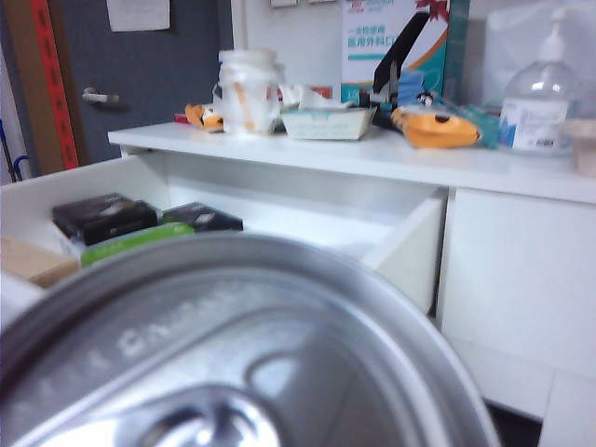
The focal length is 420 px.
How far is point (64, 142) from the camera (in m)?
1.73
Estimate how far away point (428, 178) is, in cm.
47.1
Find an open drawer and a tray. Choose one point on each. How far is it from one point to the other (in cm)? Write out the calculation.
Open drawer: pixel (307, 209), depth ≈ 57.4 cm
Tray: pixel (326, 121), depth ≈ 61.3 cm
Gap across the image ≈ 13.2 cm
Depth gap = 61.3 − 57.4 = 3.9 cm
Distance = √(gap across the image² + depth gap²) = √(13.2² + 3.9²) = 13.8 cm
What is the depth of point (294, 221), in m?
0.59
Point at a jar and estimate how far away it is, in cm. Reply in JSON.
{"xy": [248, 88], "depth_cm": 64.2}
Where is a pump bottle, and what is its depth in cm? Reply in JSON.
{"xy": [540, 102], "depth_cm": 47.7}
